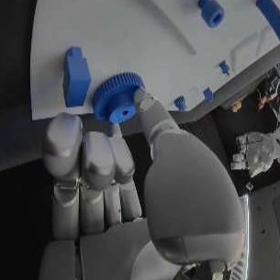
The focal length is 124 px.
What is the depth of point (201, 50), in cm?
11.8
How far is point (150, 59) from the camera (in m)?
0.106
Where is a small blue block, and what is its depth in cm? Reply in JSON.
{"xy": [76, 74], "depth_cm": 5.7}
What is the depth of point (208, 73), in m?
0.185
